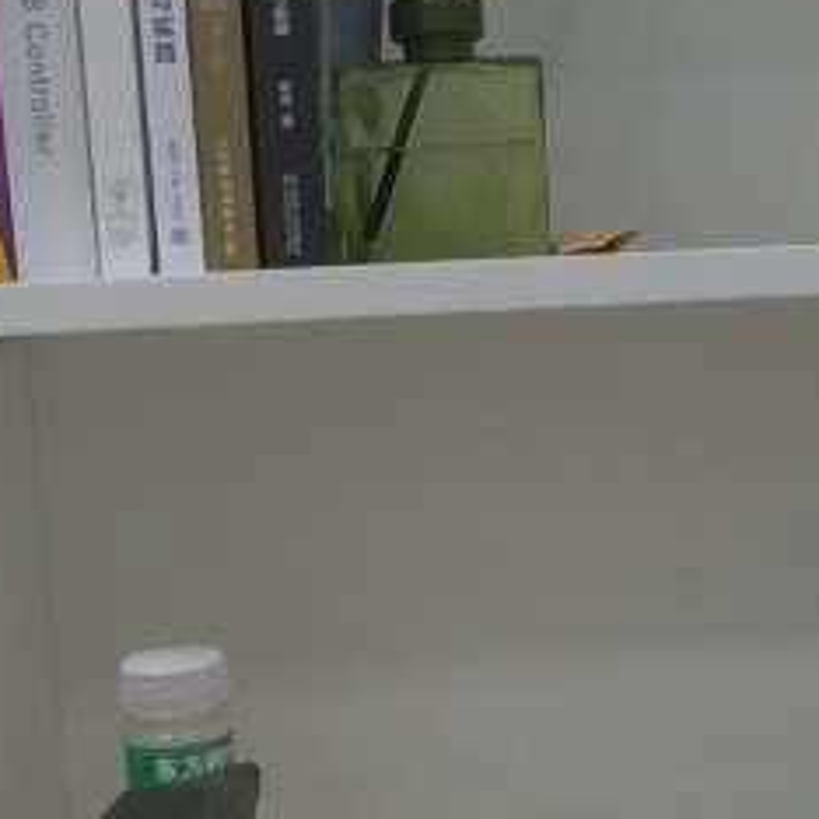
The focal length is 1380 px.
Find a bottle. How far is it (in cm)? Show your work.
Pixel: (176, 691)
Edges: (125, 720), (229, 713)
Span in pixels = √((229 - 125)² + (720 - 713)²) = 104 px
Physical span ≈ 3.9 cm
Distance from the camera = focal length · physical span / span in pixels = 1380 · 3.9 / 104 = 51.8 cm
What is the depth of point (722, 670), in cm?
76.3
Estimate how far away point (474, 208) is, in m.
0.597
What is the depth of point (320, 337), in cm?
71.0
